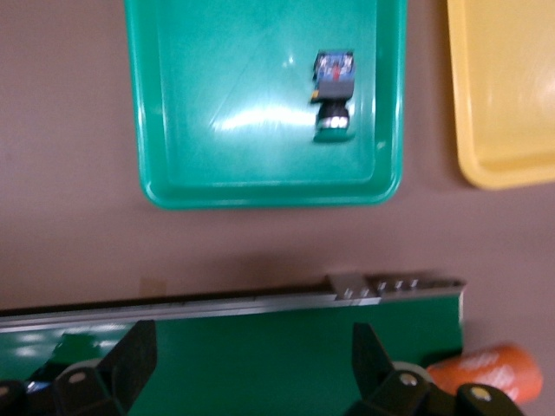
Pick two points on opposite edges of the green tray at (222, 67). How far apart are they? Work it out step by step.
Physical size ≈ 25.0 cm
Edge pixels: (134, 104), (401, 104)
Apparent size = 401 - 134 = 267 px
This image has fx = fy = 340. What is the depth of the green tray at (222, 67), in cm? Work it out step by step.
Distance = focal length × physical size / apparent size = 340 × 25.0 / 267 = 31.8 cm
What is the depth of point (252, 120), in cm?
33.6
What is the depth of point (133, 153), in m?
0.343
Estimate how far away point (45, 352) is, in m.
0.300
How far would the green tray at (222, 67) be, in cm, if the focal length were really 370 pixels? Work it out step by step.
Distance = focal length × physical size / apparent size = 370 × 25.0 / 267 = 34.6 cm
